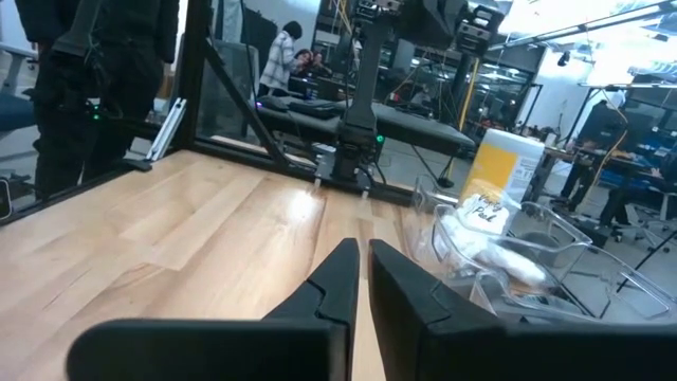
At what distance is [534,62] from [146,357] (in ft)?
19.095

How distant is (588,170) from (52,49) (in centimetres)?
523.9

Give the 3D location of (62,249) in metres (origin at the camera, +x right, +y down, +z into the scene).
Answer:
(-0.285, 0.059, 0.354)

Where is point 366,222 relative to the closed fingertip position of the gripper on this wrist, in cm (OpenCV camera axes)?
(4.5, 3.6, 51.9)

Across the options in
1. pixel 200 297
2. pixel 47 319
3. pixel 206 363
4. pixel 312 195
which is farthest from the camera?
pixel 312 195

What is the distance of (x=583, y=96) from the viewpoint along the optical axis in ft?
15.068

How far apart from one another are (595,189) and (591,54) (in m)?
1.799

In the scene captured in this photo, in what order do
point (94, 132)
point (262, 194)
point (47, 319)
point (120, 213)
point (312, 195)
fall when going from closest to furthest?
point (47, 319) < point (120, 213) < point (262, 194) < point (312, 195) < point (94, 132)

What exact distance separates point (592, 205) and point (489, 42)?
501.8 cm

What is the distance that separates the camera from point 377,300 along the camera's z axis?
9.3cm

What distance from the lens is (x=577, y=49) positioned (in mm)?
4541

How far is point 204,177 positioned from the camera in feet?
2.071

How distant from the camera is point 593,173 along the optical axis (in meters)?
4.250

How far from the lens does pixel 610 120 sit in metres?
4.139

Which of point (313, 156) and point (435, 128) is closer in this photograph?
point (313, 156)

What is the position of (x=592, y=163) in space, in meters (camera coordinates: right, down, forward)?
(3.220, -0.367, 4.252)

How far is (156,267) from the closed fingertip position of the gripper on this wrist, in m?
0.333

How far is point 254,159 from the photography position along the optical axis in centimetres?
75.8

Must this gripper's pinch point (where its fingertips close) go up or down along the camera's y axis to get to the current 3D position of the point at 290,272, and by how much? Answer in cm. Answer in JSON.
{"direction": "down", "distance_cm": 7.9}

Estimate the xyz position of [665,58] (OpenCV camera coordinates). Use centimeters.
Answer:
(404.5, -164.3, 417.2)

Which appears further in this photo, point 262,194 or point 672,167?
point 672,167

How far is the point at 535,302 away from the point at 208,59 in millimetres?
699

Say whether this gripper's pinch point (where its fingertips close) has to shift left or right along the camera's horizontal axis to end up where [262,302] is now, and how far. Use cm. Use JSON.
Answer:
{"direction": "left", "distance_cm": 8.7}

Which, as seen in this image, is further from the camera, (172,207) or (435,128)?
(435,128)

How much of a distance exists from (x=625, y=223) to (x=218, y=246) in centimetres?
548.3

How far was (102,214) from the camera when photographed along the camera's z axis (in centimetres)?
43.3

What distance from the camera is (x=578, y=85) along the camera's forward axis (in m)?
4.605
